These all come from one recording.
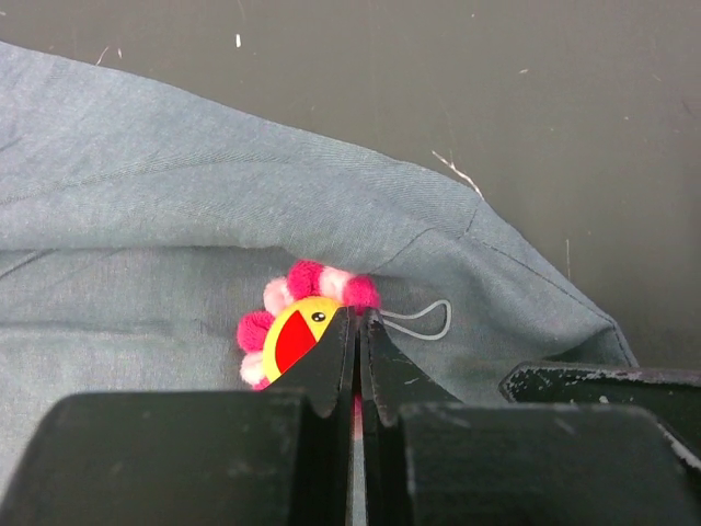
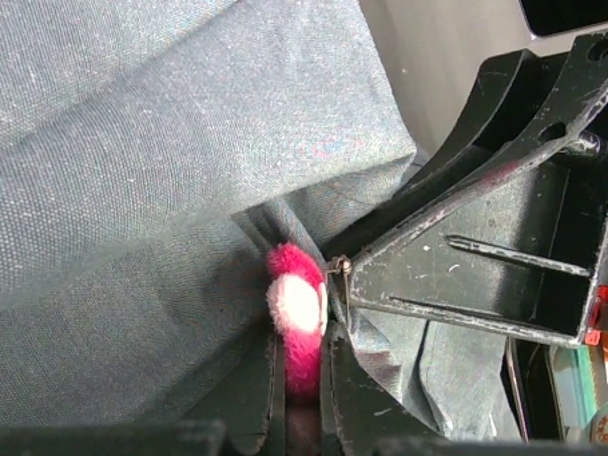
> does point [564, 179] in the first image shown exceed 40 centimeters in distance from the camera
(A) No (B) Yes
A
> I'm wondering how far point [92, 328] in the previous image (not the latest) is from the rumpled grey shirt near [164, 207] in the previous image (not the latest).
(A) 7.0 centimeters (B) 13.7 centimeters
A
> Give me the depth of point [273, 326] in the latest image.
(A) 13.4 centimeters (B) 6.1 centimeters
A
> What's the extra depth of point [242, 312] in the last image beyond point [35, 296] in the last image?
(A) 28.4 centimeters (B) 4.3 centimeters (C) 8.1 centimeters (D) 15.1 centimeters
B
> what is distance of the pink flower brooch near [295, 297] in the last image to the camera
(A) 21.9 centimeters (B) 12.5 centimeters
B
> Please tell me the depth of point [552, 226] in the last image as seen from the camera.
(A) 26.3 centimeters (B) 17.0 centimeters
B
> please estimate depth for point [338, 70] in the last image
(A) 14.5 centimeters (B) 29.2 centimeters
A
